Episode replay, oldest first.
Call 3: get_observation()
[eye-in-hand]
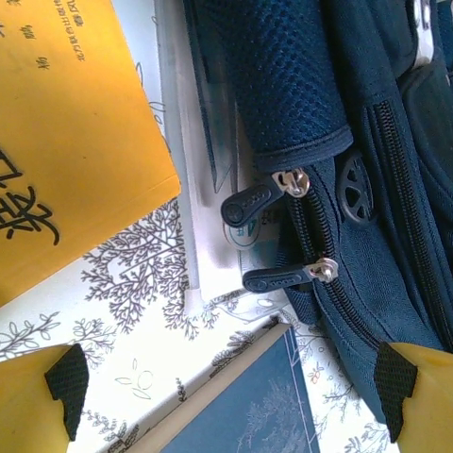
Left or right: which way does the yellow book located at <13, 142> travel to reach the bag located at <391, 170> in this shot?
Right
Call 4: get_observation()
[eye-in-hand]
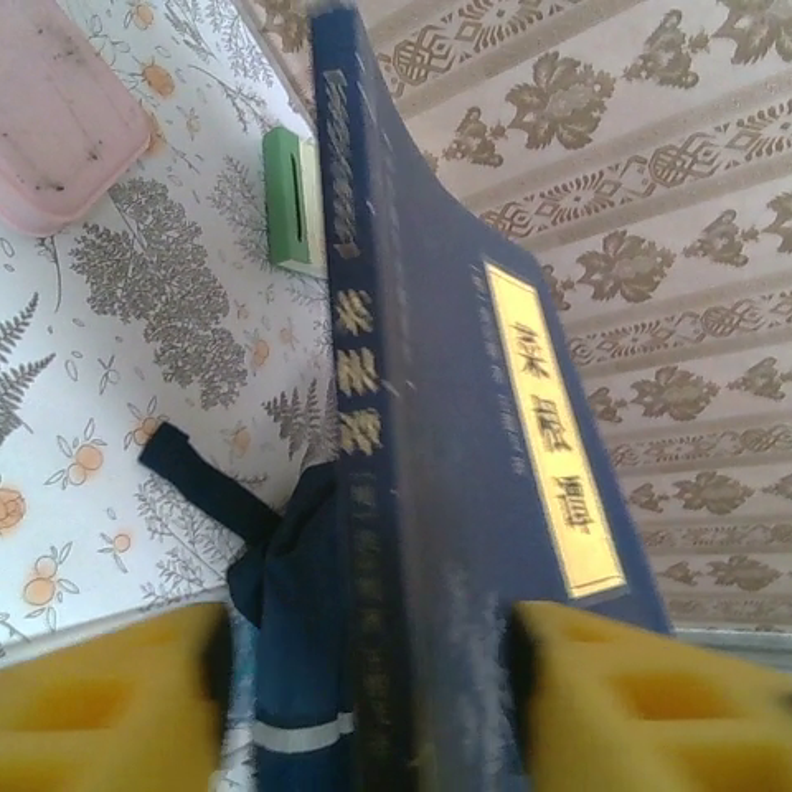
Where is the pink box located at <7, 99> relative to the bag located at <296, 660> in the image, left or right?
Left
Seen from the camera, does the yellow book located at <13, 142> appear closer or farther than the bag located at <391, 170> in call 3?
Closer
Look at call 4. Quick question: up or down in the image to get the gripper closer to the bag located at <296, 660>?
Down
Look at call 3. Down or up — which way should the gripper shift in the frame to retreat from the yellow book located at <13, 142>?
Down
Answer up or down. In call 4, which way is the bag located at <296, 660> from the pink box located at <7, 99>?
Down
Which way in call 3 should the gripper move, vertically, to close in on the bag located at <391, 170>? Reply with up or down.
Up
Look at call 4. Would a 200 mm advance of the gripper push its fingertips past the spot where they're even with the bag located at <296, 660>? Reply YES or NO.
YES
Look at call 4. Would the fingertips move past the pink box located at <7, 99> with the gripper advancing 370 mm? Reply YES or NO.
YES
